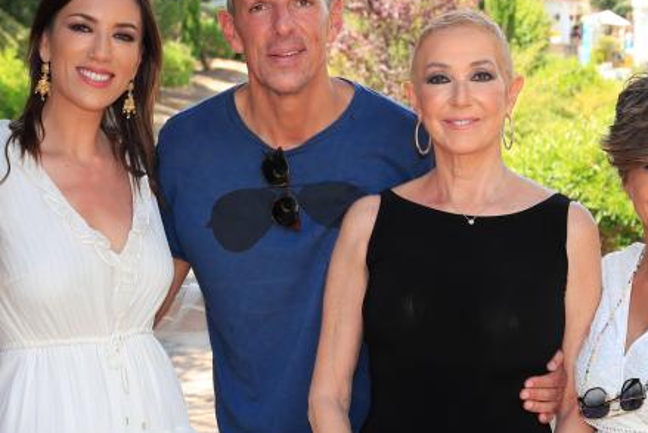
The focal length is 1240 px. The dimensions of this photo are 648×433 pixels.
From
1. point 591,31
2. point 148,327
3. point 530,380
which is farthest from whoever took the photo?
point 591,31

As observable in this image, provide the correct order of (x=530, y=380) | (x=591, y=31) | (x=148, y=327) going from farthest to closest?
(x=591, y=31), (x=148, y=327), (x=530, y=380)

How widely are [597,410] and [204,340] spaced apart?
23.6ft

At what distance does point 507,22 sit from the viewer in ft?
87.5

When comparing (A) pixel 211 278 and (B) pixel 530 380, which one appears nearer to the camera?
(B) pixel 530 380

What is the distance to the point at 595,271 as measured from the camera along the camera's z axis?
262 cm

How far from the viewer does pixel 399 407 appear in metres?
2.61

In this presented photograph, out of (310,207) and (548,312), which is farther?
(310,207)

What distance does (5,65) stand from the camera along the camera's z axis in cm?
2242

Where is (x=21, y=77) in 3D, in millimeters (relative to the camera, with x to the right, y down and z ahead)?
(-5104, -2329, 21359)

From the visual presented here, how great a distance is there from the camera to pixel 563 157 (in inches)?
449

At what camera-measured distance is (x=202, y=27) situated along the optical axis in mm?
34763

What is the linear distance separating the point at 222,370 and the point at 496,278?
880 mm

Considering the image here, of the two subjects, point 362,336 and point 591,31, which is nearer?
point 362,336

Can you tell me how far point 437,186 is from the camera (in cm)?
275

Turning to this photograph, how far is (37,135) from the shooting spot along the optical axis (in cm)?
301

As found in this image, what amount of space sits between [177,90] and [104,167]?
25723 millimetres

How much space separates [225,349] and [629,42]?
45179 mm

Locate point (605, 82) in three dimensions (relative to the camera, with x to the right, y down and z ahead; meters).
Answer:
(5.50, -2.61, 24.27)

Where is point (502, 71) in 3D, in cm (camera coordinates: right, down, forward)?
(39, -31, 270)

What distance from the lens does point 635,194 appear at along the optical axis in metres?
2.58

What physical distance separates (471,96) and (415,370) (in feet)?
1.93

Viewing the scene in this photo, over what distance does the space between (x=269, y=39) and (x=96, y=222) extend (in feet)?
2.13
